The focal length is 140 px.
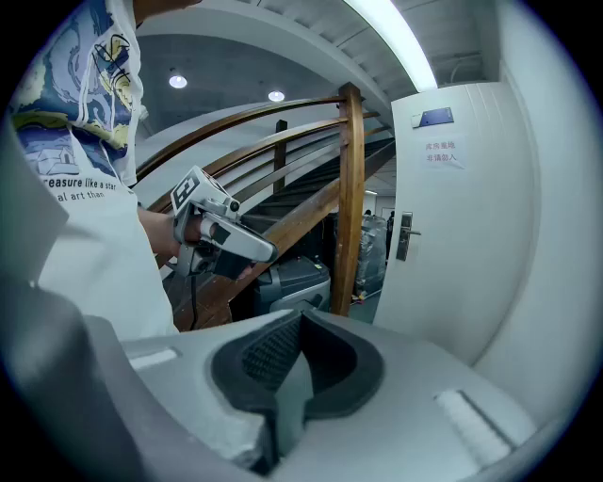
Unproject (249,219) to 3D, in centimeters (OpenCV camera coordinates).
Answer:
(-62.1, -23.7, 158.1)

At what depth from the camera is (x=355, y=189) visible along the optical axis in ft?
3.457

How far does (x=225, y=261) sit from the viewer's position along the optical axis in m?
0.202

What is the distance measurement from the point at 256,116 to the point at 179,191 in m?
0.724

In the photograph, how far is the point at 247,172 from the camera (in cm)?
183.9

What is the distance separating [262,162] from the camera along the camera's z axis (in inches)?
76.48

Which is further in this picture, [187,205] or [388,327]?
[388,327]

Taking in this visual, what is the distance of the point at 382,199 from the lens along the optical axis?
4910 mm

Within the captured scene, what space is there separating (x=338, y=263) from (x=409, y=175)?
2.898ft

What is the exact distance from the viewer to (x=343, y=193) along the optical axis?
44.26 inches

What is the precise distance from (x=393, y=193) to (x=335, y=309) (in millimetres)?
4789

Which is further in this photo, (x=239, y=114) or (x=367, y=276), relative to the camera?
(x=367, y=276)

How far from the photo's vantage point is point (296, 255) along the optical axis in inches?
47.95

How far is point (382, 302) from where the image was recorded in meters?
1.017

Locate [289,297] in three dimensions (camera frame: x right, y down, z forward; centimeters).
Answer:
(-8.2, 36.1, 84.9)

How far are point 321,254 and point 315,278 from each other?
828 mm

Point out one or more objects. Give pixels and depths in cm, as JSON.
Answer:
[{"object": "handle", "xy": [406, 236], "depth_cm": 82.7}]

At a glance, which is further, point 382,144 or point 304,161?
point 382,144
